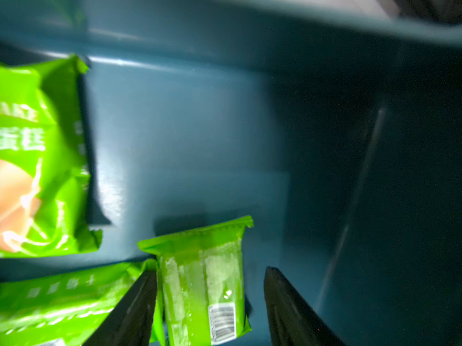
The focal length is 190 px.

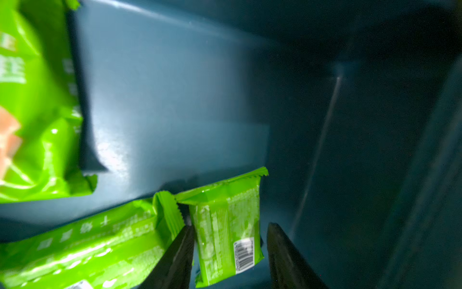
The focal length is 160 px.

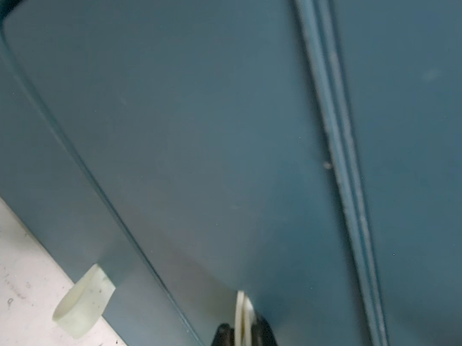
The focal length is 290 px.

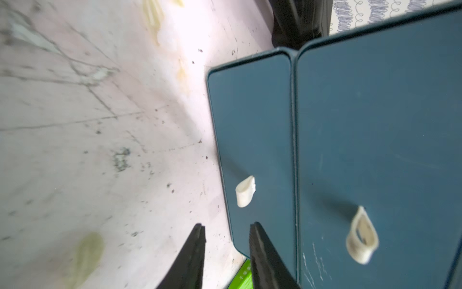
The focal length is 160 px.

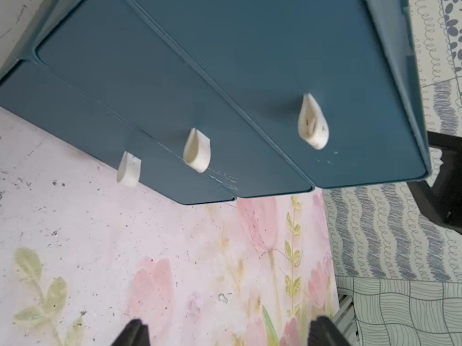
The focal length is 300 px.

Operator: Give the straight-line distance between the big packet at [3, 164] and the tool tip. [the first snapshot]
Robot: The distance separating the big packet at [3, 164] from the fingertips is 9.4 cm.
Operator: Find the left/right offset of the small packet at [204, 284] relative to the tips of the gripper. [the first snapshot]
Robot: Lining my fingers up with the small packet at [204, 284] takes a sideways move of 0.3 cm to the left.
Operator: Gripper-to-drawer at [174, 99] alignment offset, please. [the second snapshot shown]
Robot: For a straight-on approach to the drawer at [174, 99], shift the end effector 2.8 cm to the left and 6.9 cm up.
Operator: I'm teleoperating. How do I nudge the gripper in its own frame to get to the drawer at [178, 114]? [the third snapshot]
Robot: Measured from the fingertips in the gripper frame, the drawer at [178, 114] lies 1.4 cm to the left, 7.2 cm up and 0.4 cm back.
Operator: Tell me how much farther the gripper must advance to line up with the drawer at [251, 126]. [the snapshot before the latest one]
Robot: The approach depth from the fingertips to the drawer at [251, 126] is about 5.1 cm.
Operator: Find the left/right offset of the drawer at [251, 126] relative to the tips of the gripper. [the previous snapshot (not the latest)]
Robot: Measured left/right from the fingertips, the drawer at [251, 126] sits 1.8 cm to the right.
